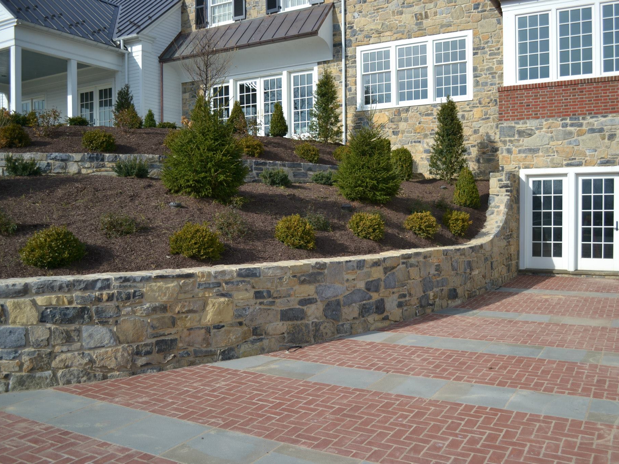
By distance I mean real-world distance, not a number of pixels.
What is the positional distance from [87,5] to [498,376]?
2128 centimetres

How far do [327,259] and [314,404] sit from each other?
9.77ft

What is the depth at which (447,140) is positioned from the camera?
14.9 metres

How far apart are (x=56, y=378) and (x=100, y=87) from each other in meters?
18.4

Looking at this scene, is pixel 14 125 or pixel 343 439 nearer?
pixel 343 439

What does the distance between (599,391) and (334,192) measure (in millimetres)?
7455

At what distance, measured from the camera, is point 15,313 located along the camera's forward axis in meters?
5.53

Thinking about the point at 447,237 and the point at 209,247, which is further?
the point at 447,237

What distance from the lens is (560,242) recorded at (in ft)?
42.0

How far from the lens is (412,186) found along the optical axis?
14.4 meters

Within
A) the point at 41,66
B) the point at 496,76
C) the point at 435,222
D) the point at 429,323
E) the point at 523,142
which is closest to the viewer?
the point at 429,323

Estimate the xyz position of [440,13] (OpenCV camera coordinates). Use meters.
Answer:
(4.12, -6.89, 16.09)

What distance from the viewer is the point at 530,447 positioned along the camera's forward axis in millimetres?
3980

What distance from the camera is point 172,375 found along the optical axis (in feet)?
19.6

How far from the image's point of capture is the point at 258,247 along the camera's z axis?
26.5 ft

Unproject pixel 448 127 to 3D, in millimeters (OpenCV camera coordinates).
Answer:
(4062, -3043, 14893)

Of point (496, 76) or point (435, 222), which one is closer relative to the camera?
point (435, 222)

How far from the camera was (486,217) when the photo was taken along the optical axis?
500 inches

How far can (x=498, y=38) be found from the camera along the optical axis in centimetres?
1530

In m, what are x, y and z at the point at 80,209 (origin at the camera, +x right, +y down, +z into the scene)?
(-3.78, -0.38, 8.59)

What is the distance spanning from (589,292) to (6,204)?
11.1m

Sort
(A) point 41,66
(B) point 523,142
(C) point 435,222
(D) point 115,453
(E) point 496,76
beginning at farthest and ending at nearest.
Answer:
(A) point 41,66
(E) point 496,76
(B) point 523,142
(C) point 435,222
(D) point 115,453

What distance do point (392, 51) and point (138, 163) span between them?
987 cm
